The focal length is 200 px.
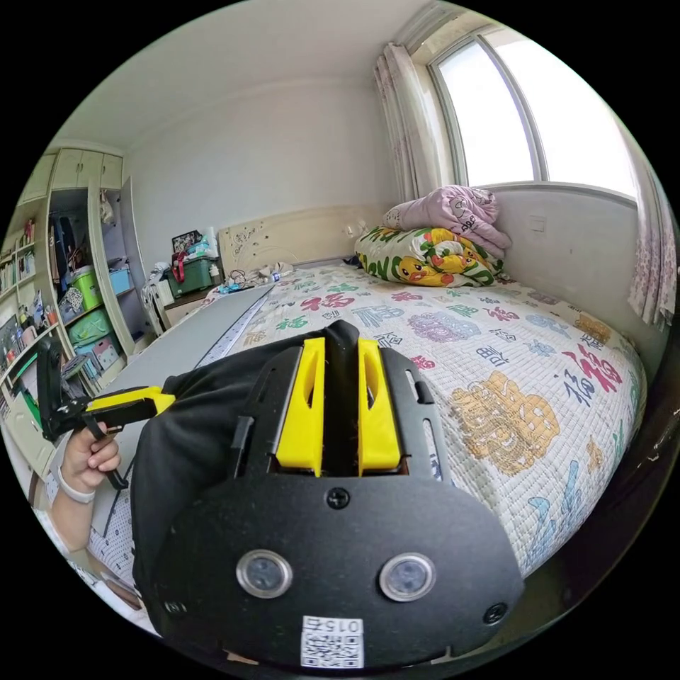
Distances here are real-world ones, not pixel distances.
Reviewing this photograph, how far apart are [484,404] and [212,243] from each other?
8.870 ft

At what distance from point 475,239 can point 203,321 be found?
1.564 m

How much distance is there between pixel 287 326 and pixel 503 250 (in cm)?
132.7

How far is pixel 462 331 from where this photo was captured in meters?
0.509

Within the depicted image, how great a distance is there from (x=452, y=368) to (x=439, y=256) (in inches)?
29.27

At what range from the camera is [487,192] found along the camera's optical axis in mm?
767

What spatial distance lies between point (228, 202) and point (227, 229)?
0.343m

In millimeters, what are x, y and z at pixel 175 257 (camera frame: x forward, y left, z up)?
(1704, 1915, 1006)

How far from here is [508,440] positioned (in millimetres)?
211

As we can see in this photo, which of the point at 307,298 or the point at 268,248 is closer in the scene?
the point at 307,298

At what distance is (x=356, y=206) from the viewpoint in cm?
203.5

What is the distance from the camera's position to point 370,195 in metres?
1.992

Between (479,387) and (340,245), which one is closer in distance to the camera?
(479,387)

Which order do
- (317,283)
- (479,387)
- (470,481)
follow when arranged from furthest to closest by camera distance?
(317,283) → (479,387) → (470,481)

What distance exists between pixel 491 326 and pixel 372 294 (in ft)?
1.749

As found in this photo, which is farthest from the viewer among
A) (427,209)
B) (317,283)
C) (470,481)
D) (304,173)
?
(304,173)

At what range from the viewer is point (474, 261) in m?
0.886

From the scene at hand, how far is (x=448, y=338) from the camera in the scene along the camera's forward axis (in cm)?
48.3

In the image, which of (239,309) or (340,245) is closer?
(239,309)

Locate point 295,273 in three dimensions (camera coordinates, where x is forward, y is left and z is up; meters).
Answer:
(1.827, 0.448, 0.691)

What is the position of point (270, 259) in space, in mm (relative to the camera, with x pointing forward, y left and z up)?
(2121, 828, 990)

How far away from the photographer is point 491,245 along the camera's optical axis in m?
0.896

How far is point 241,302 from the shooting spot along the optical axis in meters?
1.172
